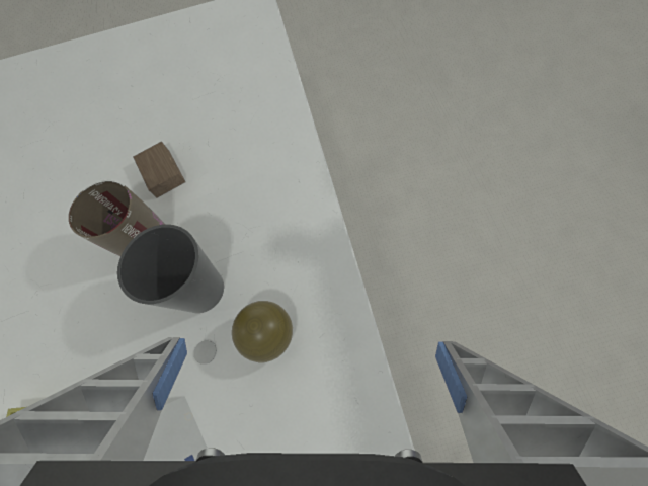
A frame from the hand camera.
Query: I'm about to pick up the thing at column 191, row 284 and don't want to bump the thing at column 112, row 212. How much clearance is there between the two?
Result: Around 1.0 inches
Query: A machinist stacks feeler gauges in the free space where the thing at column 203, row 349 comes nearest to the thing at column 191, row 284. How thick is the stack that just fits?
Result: Around 1.2 inches
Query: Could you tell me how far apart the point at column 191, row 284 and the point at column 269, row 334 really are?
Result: Around 3.1 inches
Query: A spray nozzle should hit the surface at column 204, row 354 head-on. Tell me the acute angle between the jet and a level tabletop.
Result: Around 90 deg
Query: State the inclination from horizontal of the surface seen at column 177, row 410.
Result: Around 43 deg
